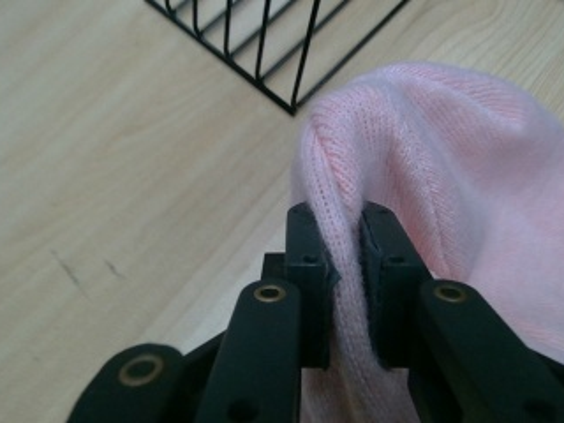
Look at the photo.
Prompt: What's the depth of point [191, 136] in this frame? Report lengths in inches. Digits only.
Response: 9.9

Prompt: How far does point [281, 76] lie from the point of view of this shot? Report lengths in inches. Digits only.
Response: 10.0

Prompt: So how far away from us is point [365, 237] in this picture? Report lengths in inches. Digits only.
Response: 3.6

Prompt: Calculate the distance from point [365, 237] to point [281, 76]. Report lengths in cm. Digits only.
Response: 18.9

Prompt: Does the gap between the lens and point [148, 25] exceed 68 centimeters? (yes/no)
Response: no

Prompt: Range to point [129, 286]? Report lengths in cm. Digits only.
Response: 22.7

